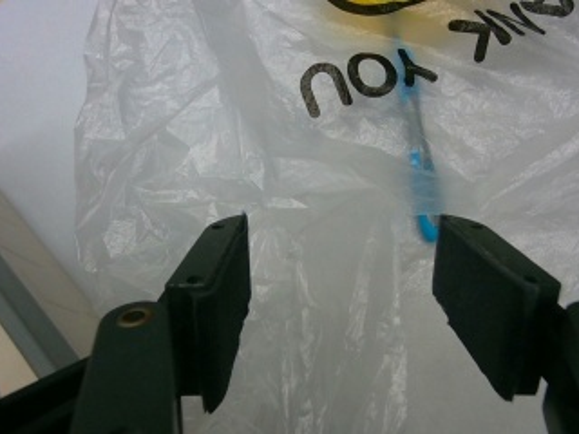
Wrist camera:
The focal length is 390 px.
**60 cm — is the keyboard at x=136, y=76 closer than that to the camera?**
This photo doesn't show any keyboard.

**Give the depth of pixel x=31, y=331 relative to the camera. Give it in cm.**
Looks like 11 cm.

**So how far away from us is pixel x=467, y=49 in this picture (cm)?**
Around 23 cm.

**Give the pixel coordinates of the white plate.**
I can't spot any white plate.

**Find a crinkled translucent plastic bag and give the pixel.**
x=227, y=136

